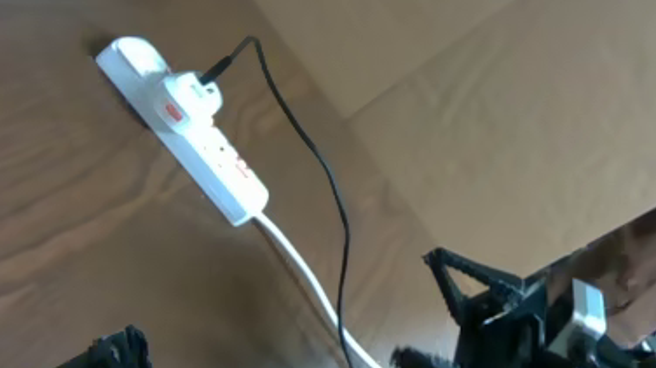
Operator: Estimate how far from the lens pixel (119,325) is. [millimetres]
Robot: About 417 millimetres
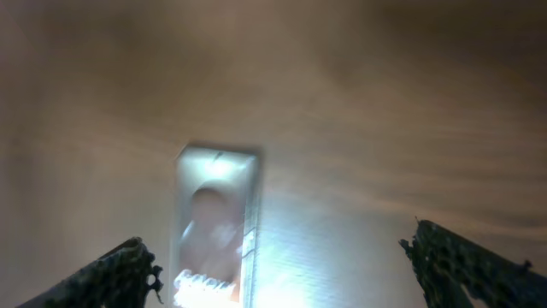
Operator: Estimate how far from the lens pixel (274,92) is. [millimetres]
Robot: About 249 millimetres
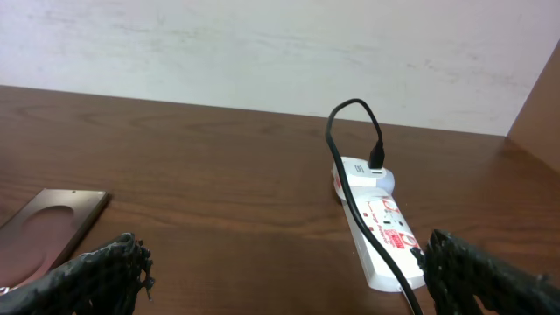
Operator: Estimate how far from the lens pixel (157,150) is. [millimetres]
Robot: About 433 millimetres
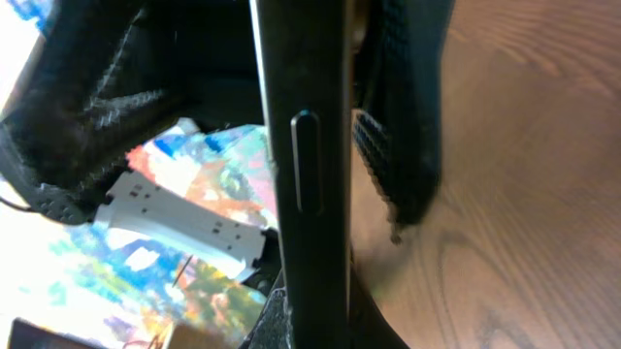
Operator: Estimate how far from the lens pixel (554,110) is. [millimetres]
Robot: About 338 millimetres
